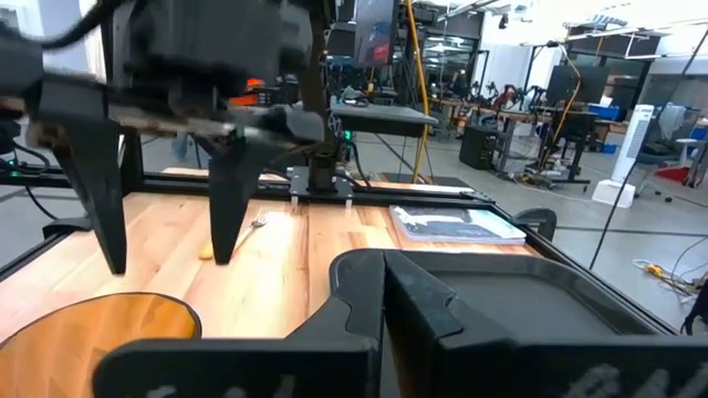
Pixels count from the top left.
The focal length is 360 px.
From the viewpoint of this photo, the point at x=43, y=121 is 0.15 meters away.
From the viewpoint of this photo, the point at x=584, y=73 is 4.16 meters away.
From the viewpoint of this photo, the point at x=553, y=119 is 4.35 meters away.
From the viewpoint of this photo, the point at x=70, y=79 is 0.16 meters away.
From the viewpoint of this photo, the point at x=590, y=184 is 4.54 meters away.
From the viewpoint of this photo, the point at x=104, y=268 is 0.43 meters away.
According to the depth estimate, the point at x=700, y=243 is 3.19 meters from the camera.
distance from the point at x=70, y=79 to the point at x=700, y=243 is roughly 4.49 meters
